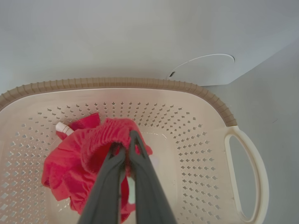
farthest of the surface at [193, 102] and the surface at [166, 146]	surface at [166, 146]
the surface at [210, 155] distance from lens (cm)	20.3
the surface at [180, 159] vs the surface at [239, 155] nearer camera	surface at [180, 159]
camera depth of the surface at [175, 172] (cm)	25.6
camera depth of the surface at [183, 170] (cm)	24.1
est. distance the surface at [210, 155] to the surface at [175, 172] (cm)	7.8
